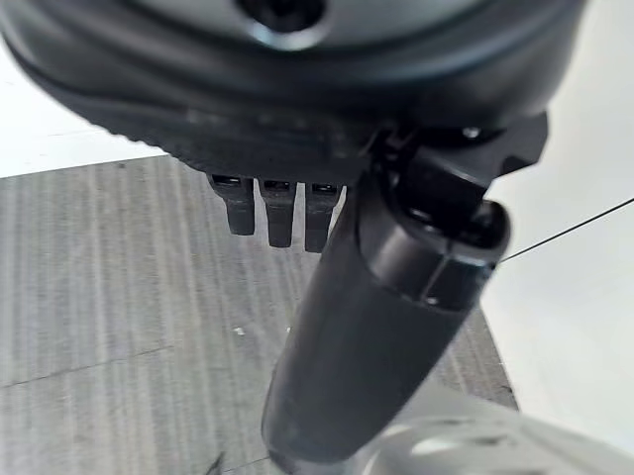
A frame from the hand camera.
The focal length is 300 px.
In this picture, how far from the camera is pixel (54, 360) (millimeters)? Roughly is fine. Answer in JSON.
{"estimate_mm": 547}
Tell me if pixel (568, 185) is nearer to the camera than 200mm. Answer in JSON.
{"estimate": false}
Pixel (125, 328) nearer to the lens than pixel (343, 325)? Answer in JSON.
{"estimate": false}
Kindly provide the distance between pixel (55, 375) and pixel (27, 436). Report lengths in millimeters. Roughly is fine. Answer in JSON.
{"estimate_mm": 106}
